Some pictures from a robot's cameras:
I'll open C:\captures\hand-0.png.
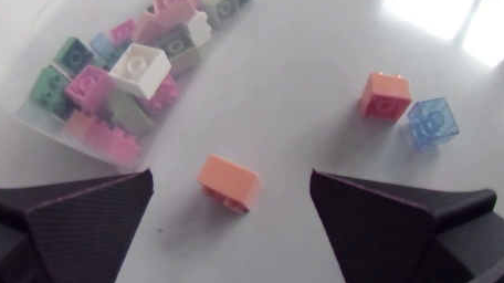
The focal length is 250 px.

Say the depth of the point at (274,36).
Somewhere near 222mm.
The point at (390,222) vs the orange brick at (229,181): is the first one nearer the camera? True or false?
true
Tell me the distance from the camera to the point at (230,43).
224mm.
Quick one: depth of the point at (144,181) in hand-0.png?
About 96mm from the camera.
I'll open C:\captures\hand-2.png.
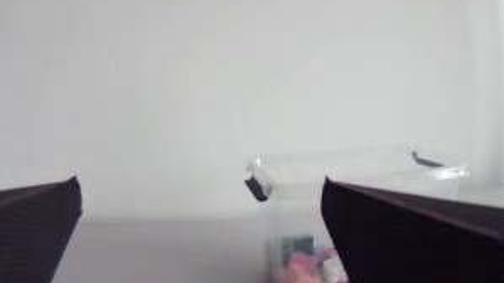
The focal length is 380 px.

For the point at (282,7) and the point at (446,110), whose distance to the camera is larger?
The more distant is the point at (446,110).
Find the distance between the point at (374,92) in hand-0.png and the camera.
Close to 152mm.
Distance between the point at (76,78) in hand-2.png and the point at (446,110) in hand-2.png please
Estimated: 912mm.
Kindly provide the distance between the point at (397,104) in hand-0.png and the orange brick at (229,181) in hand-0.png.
Just about 126mm.
